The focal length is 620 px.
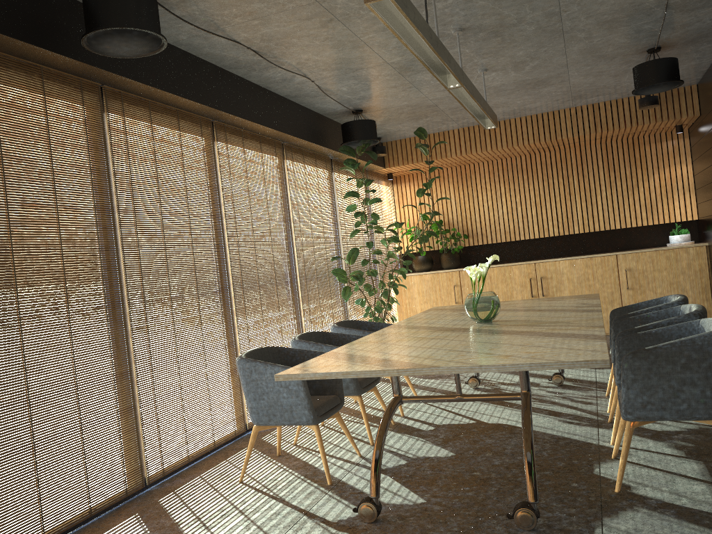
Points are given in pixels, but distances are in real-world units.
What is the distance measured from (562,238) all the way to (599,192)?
97 cm

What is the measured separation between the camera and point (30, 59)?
3989mm

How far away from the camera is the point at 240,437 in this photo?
588 centimetres

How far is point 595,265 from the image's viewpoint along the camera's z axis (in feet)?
31.6

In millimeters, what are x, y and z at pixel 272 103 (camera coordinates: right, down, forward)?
(-907, -1764, 6672)

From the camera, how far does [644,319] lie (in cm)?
492

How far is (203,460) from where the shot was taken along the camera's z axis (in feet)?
17.3

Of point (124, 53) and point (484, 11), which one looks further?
point (484, 11)

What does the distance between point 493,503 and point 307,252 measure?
4529mm

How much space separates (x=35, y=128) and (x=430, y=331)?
315 centimetres

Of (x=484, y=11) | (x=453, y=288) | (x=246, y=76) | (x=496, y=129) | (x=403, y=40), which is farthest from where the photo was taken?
(x=453, y=288)

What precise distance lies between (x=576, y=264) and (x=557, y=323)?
222 inches

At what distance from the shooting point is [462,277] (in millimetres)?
10367

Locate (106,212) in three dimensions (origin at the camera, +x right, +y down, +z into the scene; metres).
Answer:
(-1.84, -0.40, 4.54)

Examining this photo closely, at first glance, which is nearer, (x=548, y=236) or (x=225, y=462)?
(x=225, y=462)

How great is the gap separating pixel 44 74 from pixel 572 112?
290 inches

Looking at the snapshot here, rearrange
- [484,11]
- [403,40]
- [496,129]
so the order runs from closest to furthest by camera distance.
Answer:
[403,40] → [484,11] → [496,129]

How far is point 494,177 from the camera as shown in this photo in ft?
35.8

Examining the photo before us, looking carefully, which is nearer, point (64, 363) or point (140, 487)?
point (64, 363)

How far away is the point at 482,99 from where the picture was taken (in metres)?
5.98

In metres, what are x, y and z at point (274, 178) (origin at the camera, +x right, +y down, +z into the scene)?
(-0.94, -1.01, 7.06)

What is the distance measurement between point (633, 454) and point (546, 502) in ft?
3.35

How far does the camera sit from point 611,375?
5810 mm
